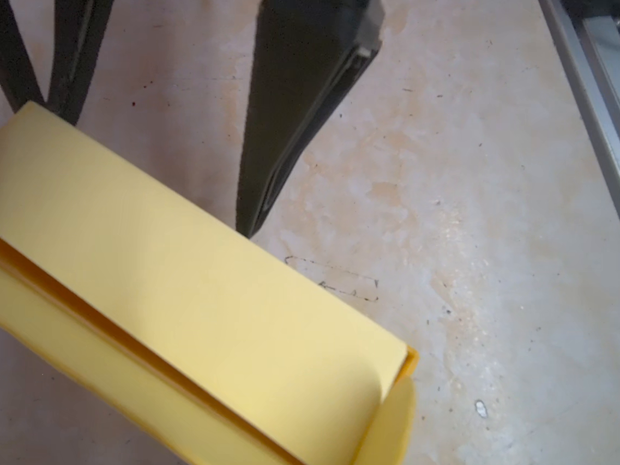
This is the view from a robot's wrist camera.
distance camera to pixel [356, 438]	3.6 inches.
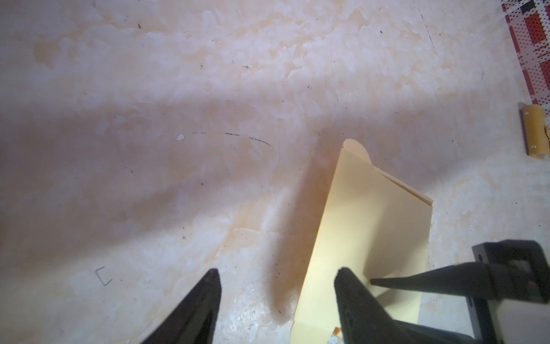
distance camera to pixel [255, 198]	7.7 inches.
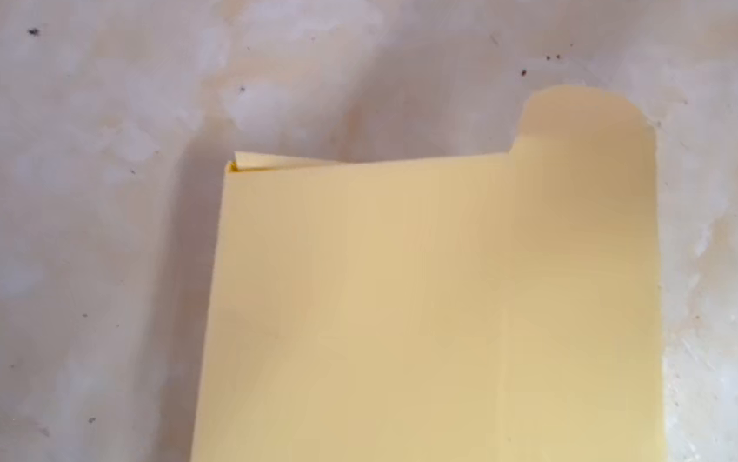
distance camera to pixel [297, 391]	7.4 inches.
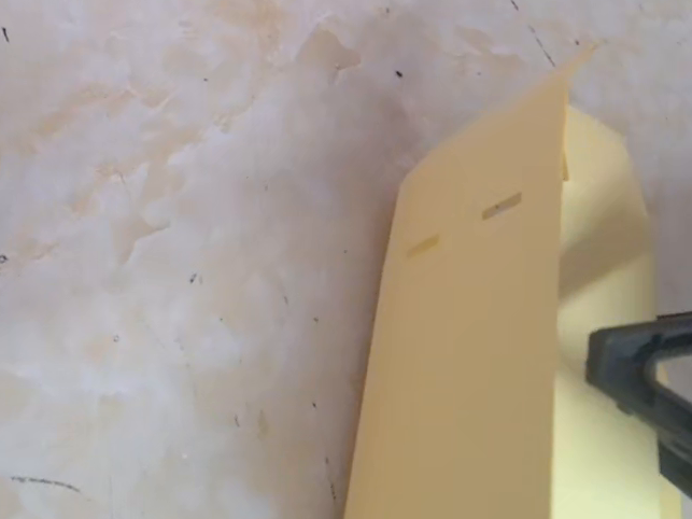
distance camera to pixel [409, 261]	12.9 inches.
